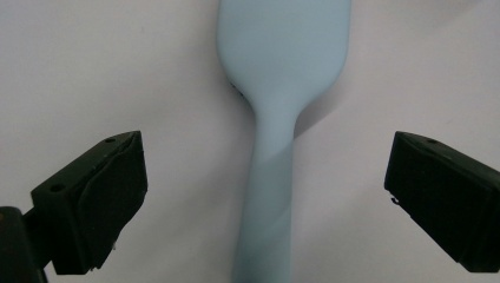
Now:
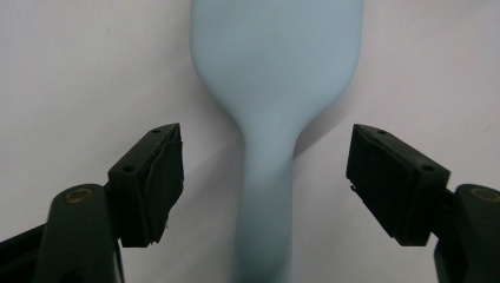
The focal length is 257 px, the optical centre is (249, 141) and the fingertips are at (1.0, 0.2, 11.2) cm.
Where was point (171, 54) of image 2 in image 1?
[195, 51]
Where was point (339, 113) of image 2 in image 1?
[330, 105]
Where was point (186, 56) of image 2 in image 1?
[208, 53]
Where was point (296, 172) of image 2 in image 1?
[294, 152]
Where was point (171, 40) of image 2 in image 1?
[196, 39]
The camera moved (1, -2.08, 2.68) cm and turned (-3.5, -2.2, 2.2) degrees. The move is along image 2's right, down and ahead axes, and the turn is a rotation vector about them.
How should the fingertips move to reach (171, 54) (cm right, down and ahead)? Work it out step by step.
In image 1: (195, 51)
Lens distortion: small
With the camera's turn undone = (195, 51) rotated by (3.5, 2.2, -2.2) degrees = (200, 36)
Parallax in x = 200 − 171 = 29 px
Pixels from centre = 200 − 249 = -49 px
Depth = (focal length × move right − pixels from centre × move ahead) ÷ parallax = (257 × 1 − (-49) × 2.68) ÷ 29 = (257 − (-131.32)) ÷ 29 = 388.32 ÷ 29 = 13.4 cm
Right of the camera = (x − centre x) × depth ÷ focal length = (171 − 249) × 13.4 ÷ 257 = -4.1 cm
Down from the camera = (y − centre y) × depth ÷ focal length = (54 − 141) × 13.4 ÷ 257 = -4.5 cm
Offset = (right, down, depth) − fingertips = (-4.1, -4.5, 13.4) − (1.0, 0.2, 11.2) = (-5.1, -4.7, 2.2) cm
Would the fingertips close on that exact spot? no
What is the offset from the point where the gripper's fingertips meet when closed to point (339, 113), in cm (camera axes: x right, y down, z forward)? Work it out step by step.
In image 1: (330, 105)
Lens distortion: small
With the camera's turn undone = (330, 105) rotated by (3.5, 2.2, -2.2) degrees = (340, 85)
Parallax in y = 85 − 113 = -28 px
Pixels from centre = 85 − 141 = -56 px
Depth = (focal length × move down − pixels from centre × move ahead) ÷ parallax = (257 × (-2.08) − (-56) × 2.68) ÷ (-28) = (-534.56 − (-150.08)) ÷ (-28) = -384.48 ÷ (-28) = 13.7 cm
Right of the camera = (x − centre x) × depth ÷ focal length = (339 − 249) × 13.7 ÷ 257 = 4.8 cm
Down from the camera = (y − centre y) × depth ÷ focal length = (113 − 141) × 13.7 ÷ 257 = -1.5 cm
Offset = (right, down, depth) − fingertips = (4.8, -1.5, 13.7) − (1.0, 0.2, 11.2) = (3.8, -1.7, 2.5) cm
Would the fingertips close on that exact spot? no
